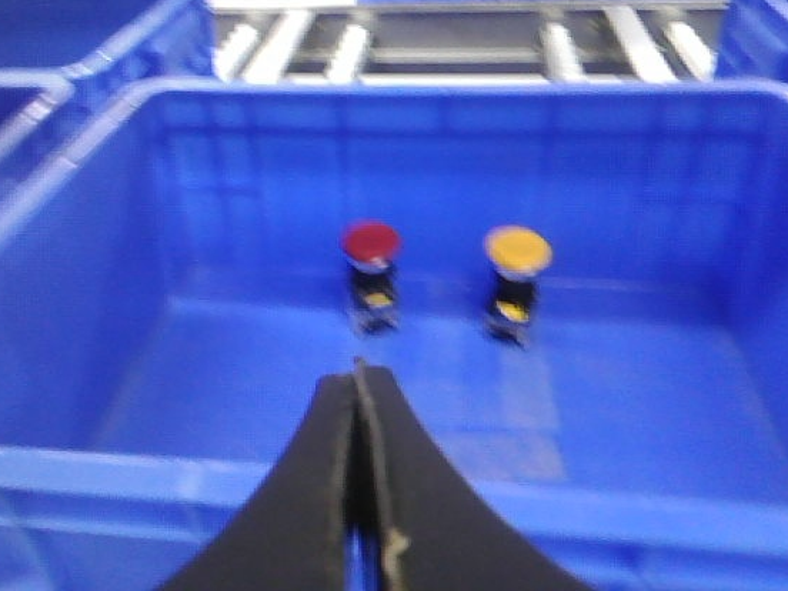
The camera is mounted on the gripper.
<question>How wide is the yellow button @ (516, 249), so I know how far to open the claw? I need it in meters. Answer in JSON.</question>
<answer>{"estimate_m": 0.041}</answer>
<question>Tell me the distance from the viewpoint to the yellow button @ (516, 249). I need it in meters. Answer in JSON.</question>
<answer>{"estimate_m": 0.447}</answer>
